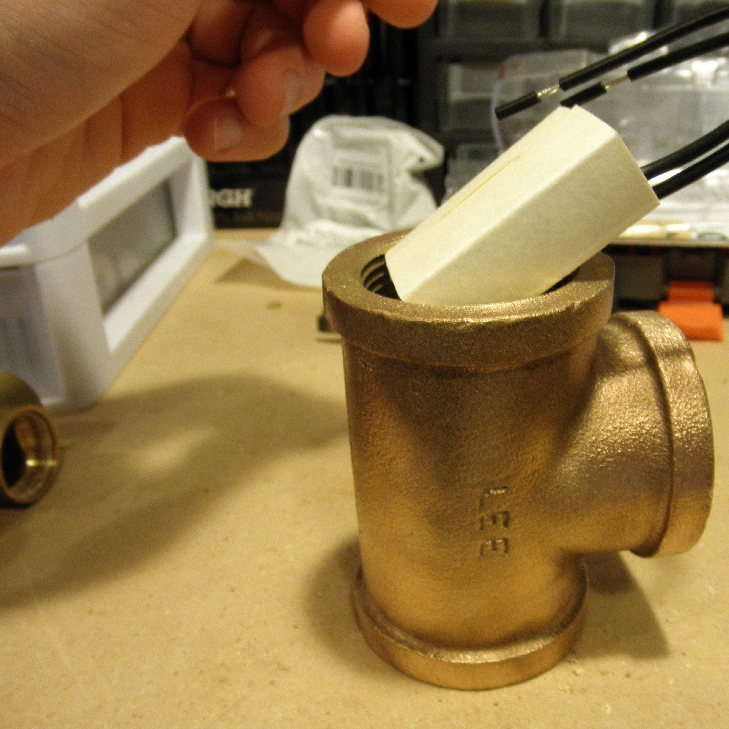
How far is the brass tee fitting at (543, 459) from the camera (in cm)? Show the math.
Opposite edges: (407, 231), (410, 676)
True size: about 9.4 cm
Size in pixels = sqrt((410 - 407)^2 + (676 - 231)^2) = 445 px
Focal length: about 790 px
Depth = focal length * true size / size in pixels = 790 * 9.4 / 445 = 16.7 cm
